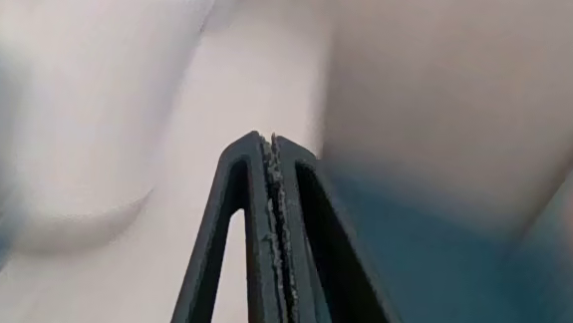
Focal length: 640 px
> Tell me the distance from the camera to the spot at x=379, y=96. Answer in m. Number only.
1.53
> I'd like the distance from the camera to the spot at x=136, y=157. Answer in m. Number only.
0.52
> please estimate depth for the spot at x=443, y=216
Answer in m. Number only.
1.48
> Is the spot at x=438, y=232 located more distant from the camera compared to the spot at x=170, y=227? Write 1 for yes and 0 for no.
1
